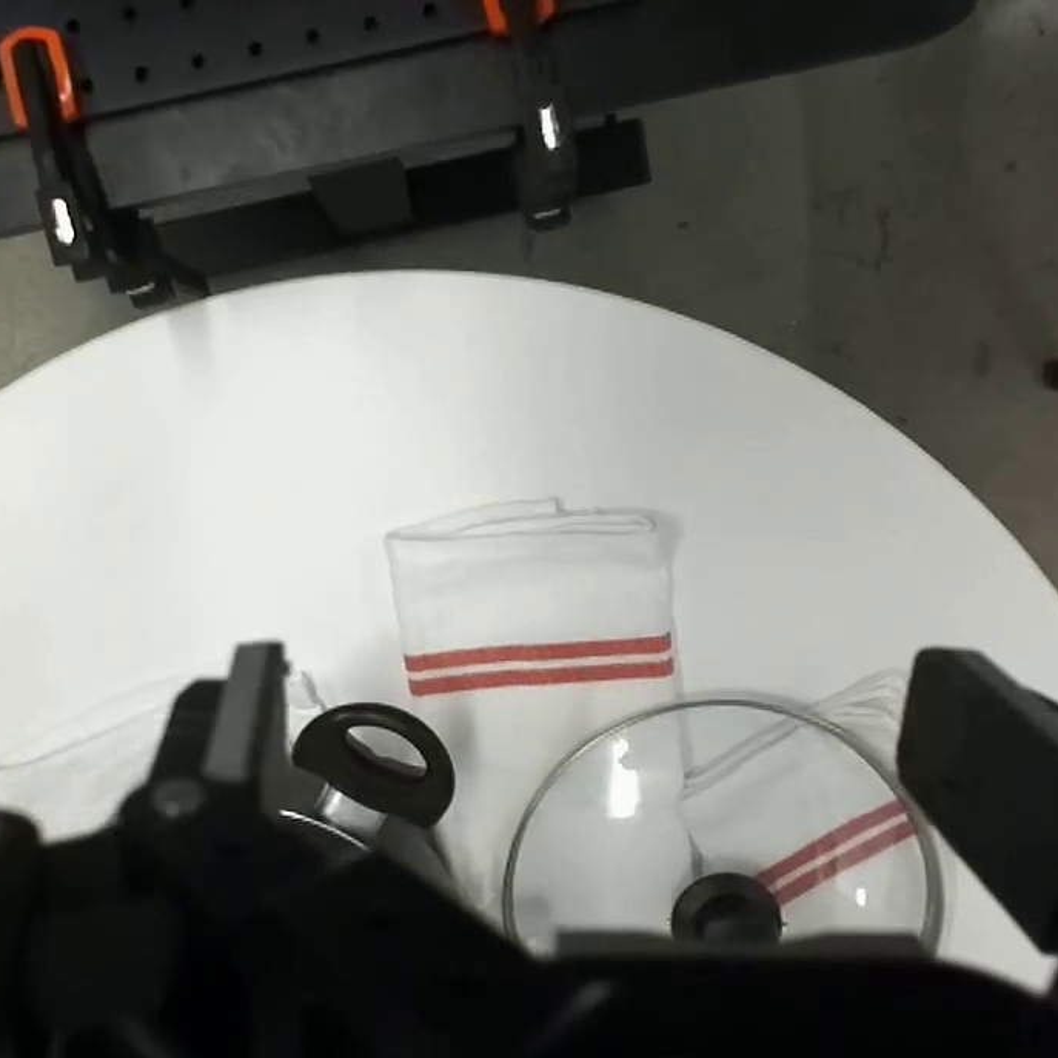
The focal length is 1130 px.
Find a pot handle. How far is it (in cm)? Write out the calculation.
Position in the image: (413, 789)
Edge pixels: (312, 722), (454, 793)
Span in the image = sqrt((454 - 312)^2 + (793 - 722)^2) = 159 px
Physical span ≈ 8.1 cm
Distance = focal length * physical span / span in the image = 1130 * 8.1 / 159 = 57.6 cm
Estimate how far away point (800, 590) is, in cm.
64.3
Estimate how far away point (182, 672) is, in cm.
68.8
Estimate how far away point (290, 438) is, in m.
0.668
